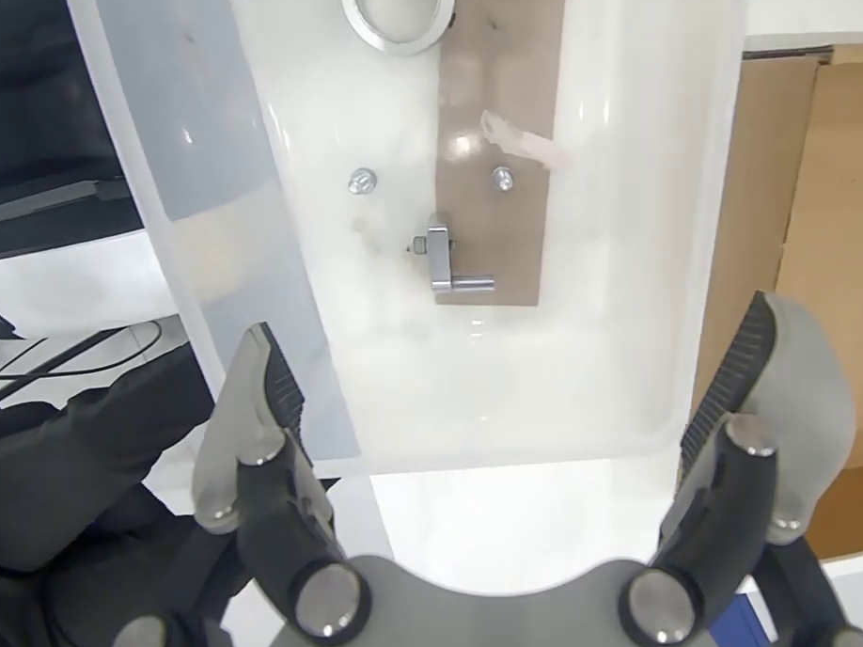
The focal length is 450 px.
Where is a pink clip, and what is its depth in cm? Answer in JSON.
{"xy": [526, 142], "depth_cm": 23.2}
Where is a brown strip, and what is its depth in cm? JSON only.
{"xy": [498, 76], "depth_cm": 21.6}
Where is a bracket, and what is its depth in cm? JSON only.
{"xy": [447, 264], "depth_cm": 25.2}
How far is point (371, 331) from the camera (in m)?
0.273
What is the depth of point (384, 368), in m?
0.286
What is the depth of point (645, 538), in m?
0.384
